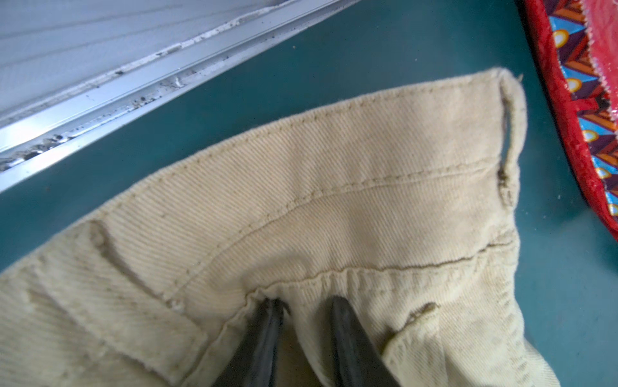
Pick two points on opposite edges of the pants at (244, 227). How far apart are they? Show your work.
Real size ≈ 17.6 cm
Edges: (67, 227), (516, 227)
Size in the image = 516 − 67 = 449 px
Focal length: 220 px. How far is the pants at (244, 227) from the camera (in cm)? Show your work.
Distance from the camera = focal length × real size ÷ size in the image = 220 × 17.6 ÷ 449 = 8.6 cm
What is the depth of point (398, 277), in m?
0.088
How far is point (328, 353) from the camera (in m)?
0.084
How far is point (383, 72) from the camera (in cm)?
11.3
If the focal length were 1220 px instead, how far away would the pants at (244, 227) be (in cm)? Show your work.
Distance from the camera = focal length × real size ÷ size in the image = 1220 × 17.6 ÷ 449 = 47.8 cm
